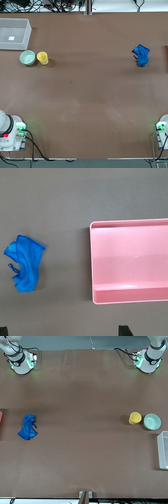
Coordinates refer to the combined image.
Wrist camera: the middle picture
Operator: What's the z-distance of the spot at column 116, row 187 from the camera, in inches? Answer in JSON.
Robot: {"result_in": 24.1}
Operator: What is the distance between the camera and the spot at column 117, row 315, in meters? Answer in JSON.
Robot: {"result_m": 0.658}
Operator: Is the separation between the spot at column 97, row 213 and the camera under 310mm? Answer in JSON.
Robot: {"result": false}
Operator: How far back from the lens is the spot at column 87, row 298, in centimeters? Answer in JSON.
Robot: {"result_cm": 64.8}
